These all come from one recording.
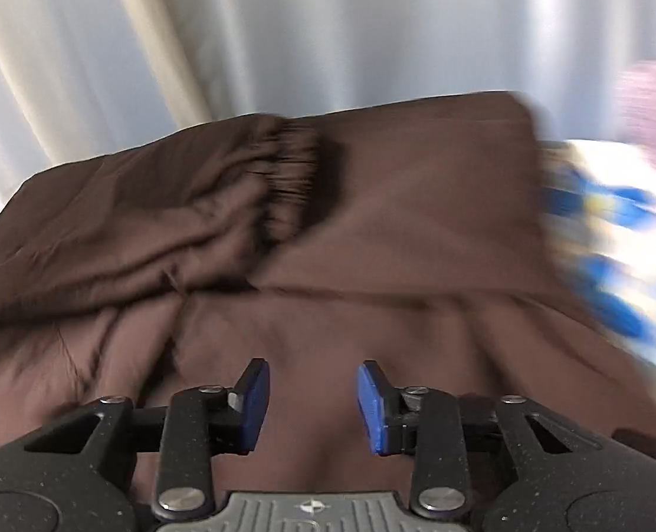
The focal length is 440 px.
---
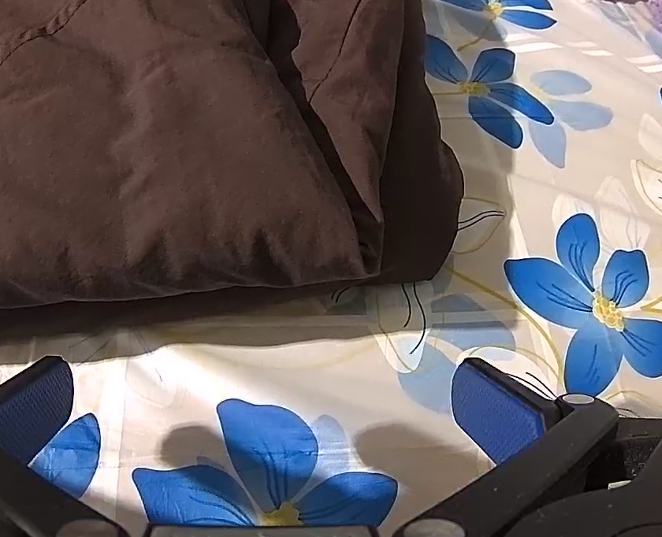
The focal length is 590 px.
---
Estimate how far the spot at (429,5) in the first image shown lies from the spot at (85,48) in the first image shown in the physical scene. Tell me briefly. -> About 43.1 centimetres.
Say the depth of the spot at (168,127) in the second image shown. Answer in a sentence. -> I'd say 19.2 centimetres.
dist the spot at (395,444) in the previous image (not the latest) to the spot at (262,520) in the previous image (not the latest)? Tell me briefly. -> roughly 4.3 centimetres
